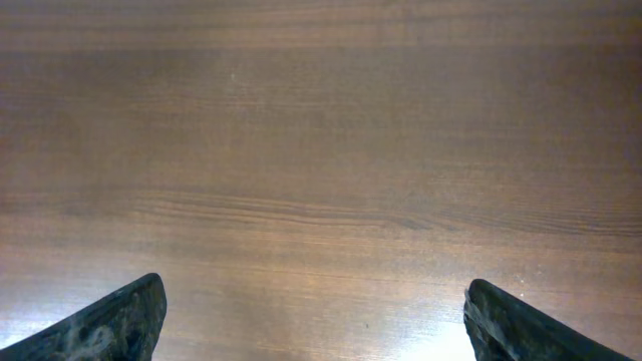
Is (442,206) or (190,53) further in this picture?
(190,53)

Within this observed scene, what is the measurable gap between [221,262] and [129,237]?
5.94 inches

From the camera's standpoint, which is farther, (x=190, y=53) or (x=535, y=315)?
(x=190, y=53)

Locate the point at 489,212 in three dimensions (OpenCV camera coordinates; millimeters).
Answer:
(241, 47, 457)

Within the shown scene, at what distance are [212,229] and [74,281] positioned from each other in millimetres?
231

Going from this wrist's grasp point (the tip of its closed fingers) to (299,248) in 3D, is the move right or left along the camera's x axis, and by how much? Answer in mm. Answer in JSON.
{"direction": "left", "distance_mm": 27}

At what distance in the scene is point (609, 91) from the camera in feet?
1.521

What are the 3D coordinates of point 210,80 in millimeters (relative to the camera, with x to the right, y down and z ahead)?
(-172, -157, 519)

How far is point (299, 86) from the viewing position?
505 millimetres

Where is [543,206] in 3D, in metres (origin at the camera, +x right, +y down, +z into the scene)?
(0.315, 0.038, 0.452)

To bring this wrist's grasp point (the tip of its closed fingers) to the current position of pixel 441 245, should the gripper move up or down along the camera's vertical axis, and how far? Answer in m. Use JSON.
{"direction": "down", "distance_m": 0.058}

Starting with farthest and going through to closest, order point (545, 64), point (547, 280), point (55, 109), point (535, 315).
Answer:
1. point (55, 109)
2. point (545, 64)
3. point (547, 280)
4. point (535, 315)

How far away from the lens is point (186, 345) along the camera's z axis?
1.544 ft

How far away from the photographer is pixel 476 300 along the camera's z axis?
89 mm

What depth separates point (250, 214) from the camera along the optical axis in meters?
0.486

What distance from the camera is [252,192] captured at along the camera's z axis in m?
0.490

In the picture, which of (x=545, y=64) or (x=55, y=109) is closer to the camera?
(x=545, y=64)

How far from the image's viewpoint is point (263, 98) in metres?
0.507

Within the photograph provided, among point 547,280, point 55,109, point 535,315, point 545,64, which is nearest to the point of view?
point 535,315

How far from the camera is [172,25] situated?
0.537 m

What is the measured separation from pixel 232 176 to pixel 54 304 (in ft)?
1.104

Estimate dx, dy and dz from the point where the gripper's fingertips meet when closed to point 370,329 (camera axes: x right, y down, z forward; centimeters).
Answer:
(7.3, 17.4, 35.7)

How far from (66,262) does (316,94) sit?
18.38 inches

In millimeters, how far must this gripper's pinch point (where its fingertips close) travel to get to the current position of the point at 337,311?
395

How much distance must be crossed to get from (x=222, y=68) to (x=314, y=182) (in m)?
0.237

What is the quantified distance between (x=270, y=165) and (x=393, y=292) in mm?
255

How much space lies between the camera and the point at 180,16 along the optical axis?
0.538 meters
